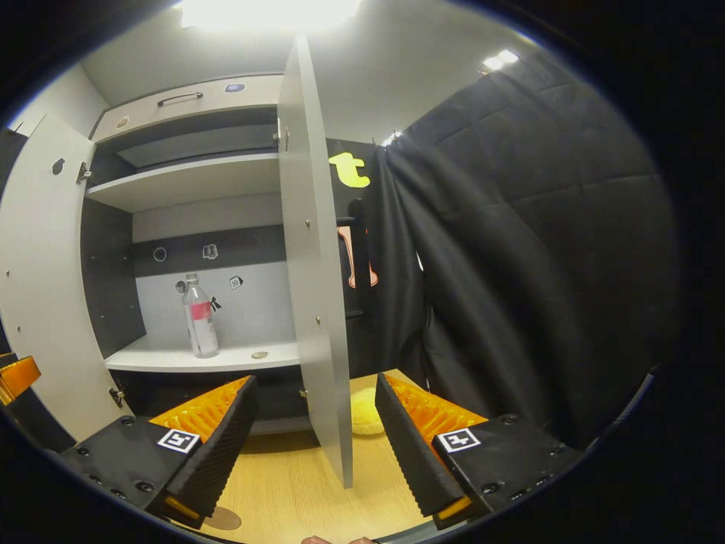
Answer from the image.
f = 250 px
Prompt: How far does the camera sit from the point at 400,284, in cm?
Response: roughly 109.8 centimetres

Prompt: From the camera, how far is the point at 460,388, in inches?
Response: roughly 31.7 inches

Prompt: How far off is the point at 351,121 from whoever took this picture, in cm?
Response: roughly 130.8 centimetres

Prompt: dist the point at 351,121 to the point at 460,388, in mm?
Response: roughly 1777 millimetres

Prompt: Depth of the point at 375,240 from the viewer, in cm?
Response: roughly 112.8 centimetres

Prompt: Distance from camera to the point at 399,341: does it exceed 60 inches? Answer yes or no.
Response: no

